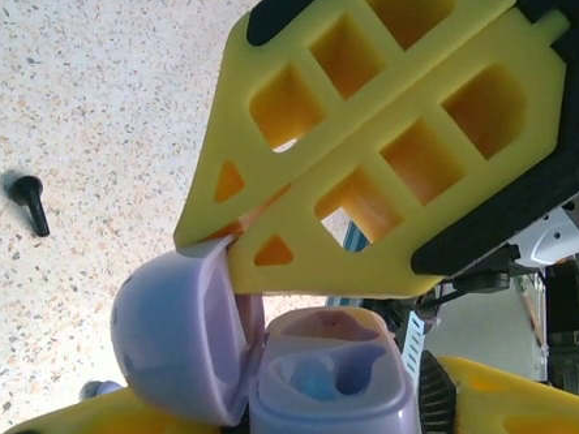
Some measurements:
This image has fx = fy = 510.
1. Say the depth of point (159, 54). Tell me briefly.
36.5 centimetres.
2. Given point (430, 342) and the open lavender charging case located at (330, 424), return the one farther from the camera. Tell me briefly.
Point (430, 342).
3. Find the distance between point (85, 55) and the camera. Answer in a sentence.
I'd say 32.0 centimetres.
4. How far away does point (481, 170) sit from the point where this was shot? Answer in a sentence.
It's about 6.8 centimetres away.
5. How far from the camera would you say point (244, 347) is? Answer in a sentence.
That's 7.5 centimetres.
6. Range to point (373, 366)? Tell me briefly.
Approximately 7.0 centimetres.
